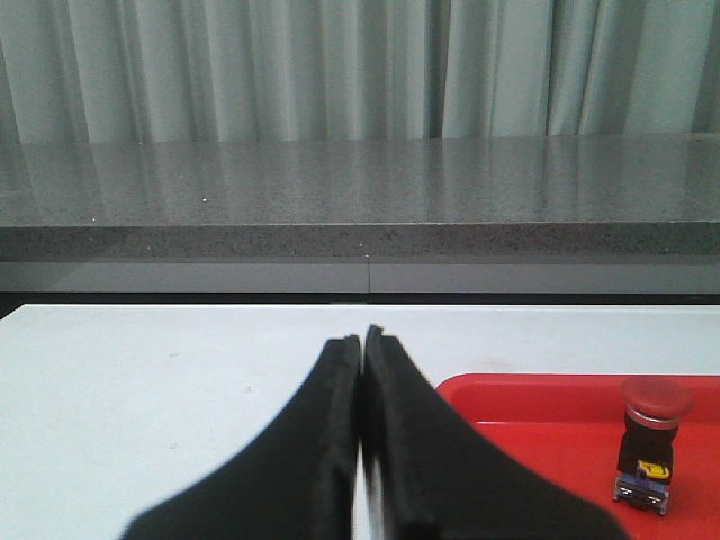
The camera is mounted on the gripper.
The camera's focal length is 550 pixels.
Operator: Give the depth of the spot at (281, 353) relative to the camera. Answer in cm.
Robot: 54.4 cm
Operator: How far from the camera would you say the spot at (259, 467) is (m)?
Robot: 0.069 m
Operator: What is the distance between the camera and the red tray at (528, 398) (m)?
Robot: 0.428 m
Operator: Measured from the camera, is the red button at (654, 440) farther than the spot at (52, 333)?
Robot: no
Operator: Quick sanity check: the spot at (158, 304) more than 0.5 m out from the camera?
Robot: yes
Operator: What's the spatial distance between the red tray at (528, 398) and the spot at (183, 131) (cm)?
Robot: 102.9 cm
